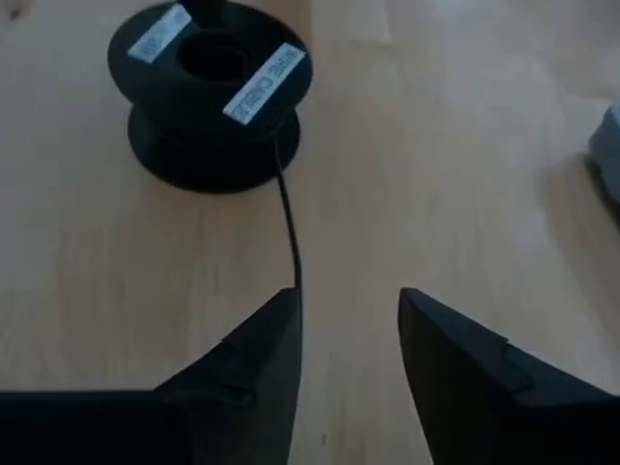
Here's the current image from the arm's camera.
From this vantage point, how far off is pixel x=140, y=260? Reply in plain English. The estimated depth of pixel x=140, y=260 from the camera is 13.7 centimetres.
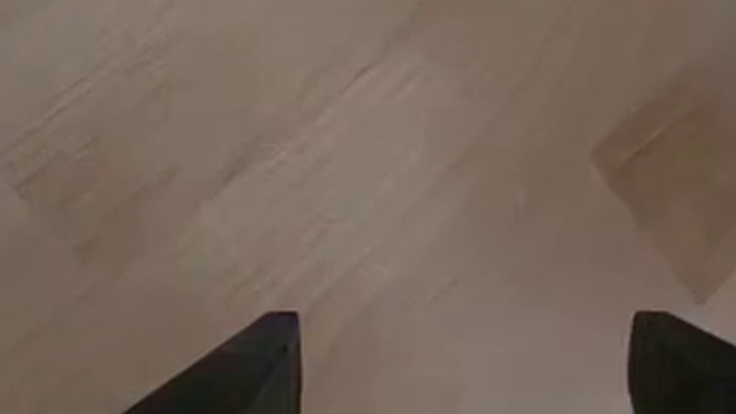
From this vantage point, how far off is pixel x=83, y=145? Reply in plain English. The estimated depth of pixel x=83, y=145 from the camera is 14.4 centimetres.
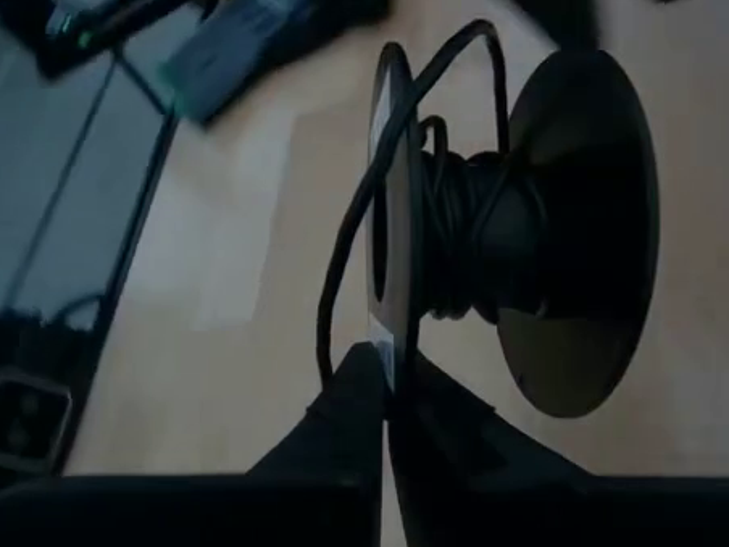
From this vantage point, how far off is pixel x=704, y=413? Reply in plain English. The estimated depth of pixel x=704, y=413 from the camera is 15.7 centimetres.
